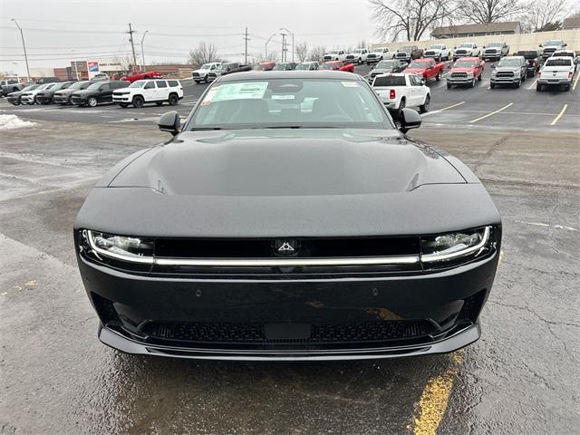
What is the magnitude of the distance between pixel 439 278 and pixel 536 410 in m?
0.87

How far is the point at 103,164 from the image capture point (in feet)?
29.2

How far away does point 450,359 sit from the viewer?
251cm

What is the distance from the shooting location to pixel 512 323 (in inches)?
114

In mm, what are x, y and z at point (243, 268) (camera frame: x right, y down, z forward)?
(-196, 215, 1870)

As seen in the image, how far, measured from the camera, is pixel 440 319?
2.01 m

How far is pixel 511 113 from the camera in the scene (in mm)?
19594

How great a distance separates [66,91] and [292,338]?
35.9 m

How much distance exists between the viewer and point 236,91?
3.79 meters

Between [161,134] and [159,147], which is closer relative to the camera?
[159,147]

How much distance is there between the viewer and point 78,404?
2.19 metres

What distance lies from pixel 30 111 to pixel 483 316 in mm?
33127

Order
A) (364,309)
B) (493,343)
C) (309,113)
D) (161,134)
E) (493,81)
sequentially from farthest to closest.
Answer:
1. (493,81)
2. (161,134)
3. (309,113)
4. (493,343)
5. (364,309)

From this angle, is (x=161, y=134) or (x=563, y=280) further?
(x=161, y=134)

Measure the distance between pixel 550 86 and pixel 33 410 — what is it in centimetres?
3246

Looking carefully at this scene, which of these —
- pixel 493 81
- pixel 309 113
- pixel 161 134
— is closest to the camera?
pixel 309 113

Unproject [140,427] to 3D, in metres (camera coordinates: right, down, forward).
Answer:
(-0.68, 0.96, 2.04)

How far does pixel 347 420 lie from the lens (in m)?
2.05

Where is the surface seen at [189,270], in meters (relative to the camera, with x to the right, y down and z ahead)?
(-0.42, 0.22, 1.89)

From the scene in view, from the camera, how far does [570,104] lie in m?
22.2

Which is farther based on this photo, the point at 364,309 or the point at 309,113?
the point at 309,113

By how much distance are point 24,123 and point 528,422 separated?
21297 mm

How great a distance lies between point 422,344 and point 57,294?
274 cm
